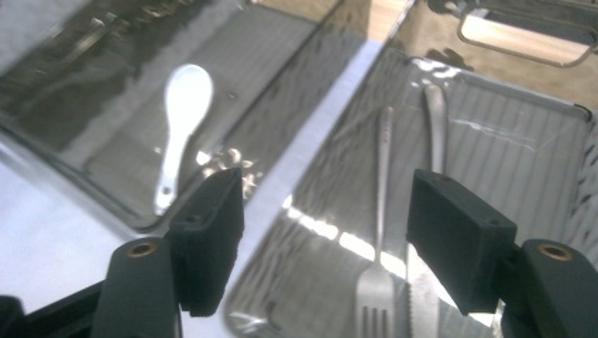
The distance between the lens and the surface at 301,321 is 19.5 cm.
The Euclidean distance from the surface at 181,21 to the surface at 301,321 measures 28.4 cm.
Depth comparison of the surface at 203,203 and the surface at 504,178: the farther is the surface at 504,178.
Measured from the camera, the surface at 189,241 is 6.6 cm away.
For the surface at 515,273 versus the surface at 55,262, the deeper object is the surface at 55,262.
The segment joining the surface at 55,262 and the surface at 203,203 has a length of 23.3 cm.
